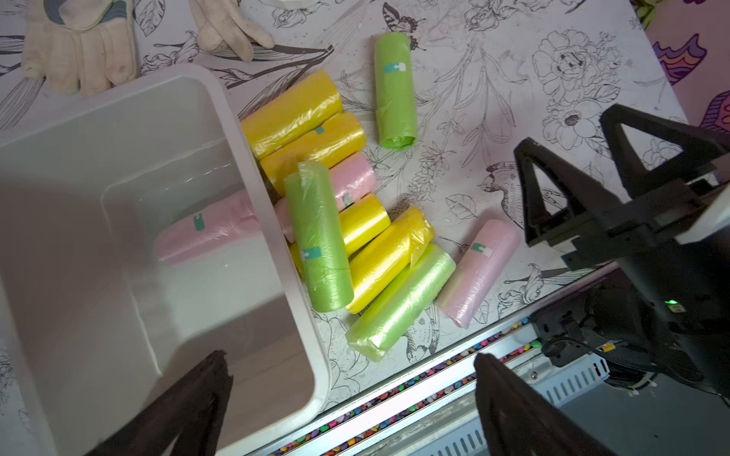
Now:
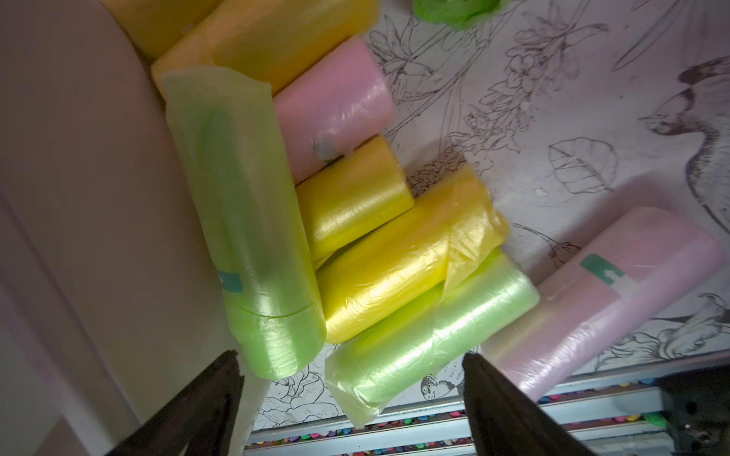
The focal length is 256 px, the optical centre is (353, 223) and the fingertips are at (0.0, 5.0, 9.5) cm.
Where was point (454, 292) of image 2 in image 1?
[416, 267]
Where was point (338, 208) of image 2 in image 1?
[355, 226]
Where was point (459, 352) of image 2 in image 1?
[424, 302]
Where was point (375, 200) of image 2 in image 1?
[373, 221]
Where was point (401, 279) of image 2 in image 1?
[390, 262]
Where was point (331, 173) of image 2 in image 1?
[349, 210]
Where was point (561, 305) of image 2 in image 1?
[466, 269]
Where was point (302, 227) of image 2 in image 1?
[341, 232]
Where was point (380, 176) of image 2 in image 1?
[374, 210]
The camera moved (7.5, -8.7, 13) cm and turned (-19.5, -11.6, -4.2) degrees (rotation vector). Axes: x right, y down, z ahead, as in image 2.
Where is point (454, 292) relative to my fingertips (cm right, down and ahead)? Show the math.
Same point in image 1: (416, 267)
Lens distortion: small
With the camera's turn undone = (416, 267) rotated by (19.5, 11.6, 4.2) degrees = (474, 186)
Disparity in y = 186 - 292 = -106 px
Pixels from centre = 186 - 223 = -37 px
Depth = (focal length × move down - pixels from centre × move ahead) / disparity = (256 × (-8.7) - (-37) × 13) / (-106) = (-2227.2 - (-481)) / (-106) = -1746.2 / (-106) = 16.5 cm
Right of the camera ≈ 6.6 cm
Down from the camera ≈ 4.2 cm
From the fingertips = (right, down, depth) - fingertips = (6.6, 4.2, 16.5) - (0.0, 5.0, 9.5) = (6.6, -0.8, 7.0) cm
If I closed now, would that point be between the fingertips? no
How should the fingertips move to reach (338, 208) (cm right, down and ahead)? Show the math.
Same point in image 1: (355, 226)
Lens distortion: small
With the camera's turn undone = (355, 226) rotated by (19.5, 11.6, 4.2) degrees = (413, 137)
Disparity in x = 413 - 338 = 75 px
Pixels from centre = 413 - 353 = 60 px
Depth = (focal length × move right - pixels from centre × move ahead) / disparity = (256 × 7.5 - 60 × 13) / 75 = (1920 - 780) / 75 = 1140 / 75 = 15.2 cm
Right of the camera = (x - centre x) × depth / focal length = (338 - 353) × 15.2 / 256 = -0.9 cm
Down from the camera = (y - centre y) × depth / focal length = (208 - 223) × 15.2 / 256 = -0.9 cm
From the fingertips = (right, down, depth) - fingertips = (-0.9, -0.9, 15.2) - (0.0, 5.0, 9.5) = (-0.9, -5.9, 5.7) cm
If I closed now, would that point be between the fingertips? no
